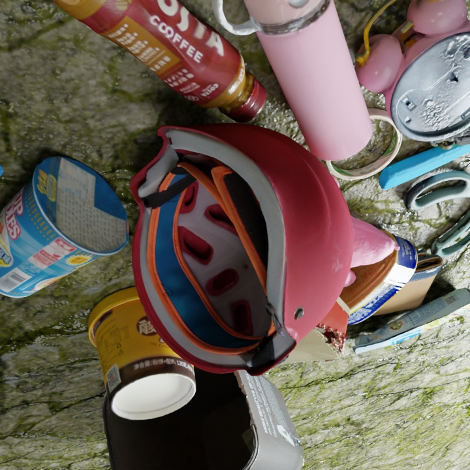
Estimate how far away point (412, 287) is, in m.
0.818
